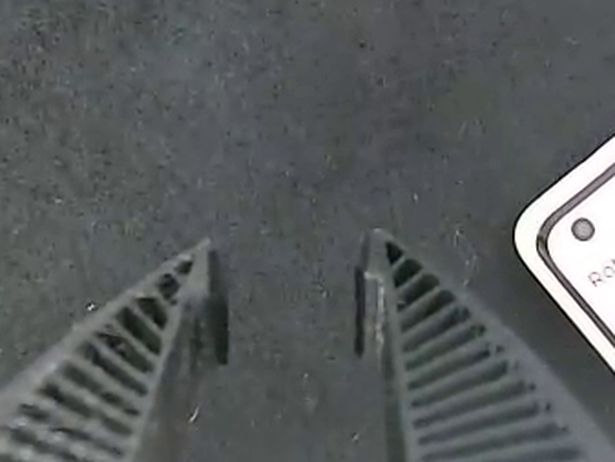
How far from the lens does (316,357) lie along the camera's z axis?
184 mm

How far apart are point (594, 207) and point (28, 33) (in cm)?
13.4

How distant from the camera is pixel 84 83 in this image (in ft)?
0.620

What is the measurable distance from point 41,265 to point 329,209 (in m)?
0.066

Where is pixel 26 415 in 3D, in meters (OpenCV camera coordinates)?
(-0.032, 0.021, 0.096)

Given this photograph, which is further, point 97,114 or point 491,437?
point 97,114

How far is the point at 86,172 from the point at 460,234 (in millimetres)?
86

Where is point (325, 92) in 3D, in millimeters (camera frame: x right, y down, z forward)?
(4, -32, 188)

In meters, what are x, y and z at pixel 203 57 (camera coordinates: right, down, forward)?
(-0.024, -0.040, 0.189)

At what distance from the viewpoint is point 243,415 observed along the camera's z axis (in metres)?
0.183

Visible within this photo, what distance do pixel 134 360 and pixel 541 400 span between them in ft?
0.163

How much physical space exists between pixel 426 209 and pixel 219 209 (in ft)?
0.152

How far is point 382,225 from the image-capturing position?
0.608 ft

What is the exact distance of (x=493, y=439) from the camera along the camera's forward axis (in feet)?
0.308

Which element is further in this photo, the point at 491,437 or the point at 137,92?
the point at 137,92

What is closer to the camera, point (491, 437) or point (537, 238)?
point (491, 437)

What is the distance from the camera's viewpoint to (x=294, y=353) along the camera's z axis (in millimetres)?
184

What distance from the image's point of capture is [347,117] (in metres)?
0.187

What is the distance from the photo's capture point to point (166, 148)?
188 millimetres

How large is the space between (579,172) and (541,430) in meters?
0.099

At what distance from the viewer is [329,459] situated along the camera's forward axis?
0.599ft
